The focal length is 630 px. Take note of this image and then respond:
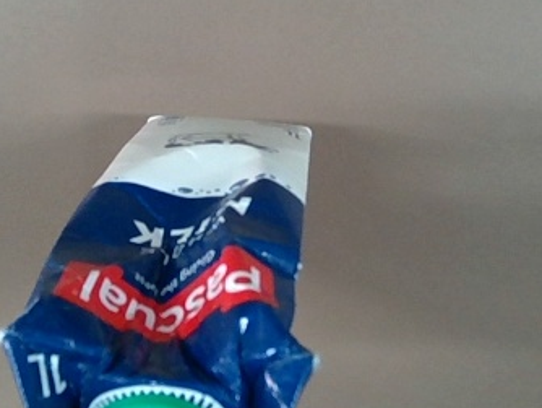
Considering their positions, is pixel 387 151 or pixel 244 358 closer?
pixel 244 358

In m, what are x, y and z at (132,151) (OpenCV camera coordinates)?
(-0.044, -0.016, 0.193)

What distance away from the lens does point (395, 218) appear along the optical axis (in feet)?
1.21

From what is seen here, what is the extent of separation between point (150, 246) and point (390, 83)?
0.24 metres

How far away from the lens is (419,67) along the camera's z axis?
342 millimetres

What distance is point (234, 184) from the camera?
0.546ft

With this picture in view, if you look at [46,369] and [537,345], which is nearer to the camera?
[46,369]

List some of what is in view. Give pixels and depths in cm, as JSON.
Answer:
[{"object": "milk carton", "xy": [172, 295], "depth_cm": 12.3}]

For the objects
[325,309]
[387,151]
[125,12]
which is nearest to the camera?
[125,12]

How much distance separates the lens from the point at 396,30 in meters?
0.34

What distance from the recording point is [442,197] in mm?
366

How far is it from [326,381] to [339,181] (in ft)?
0.43

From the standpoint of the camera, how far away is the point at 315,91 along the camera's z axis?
0.34 meters

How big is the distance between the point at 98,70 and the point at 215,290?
251 millimetres

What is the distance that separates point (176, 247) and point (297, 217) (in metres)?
0.04

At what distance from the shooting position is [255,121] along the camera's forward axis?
32.9 cm

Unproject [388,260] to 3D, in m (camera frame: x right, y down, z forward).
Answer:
(0.068, 0.033, 0.379)

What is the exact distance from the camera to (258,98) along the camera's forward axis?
34.5 cm
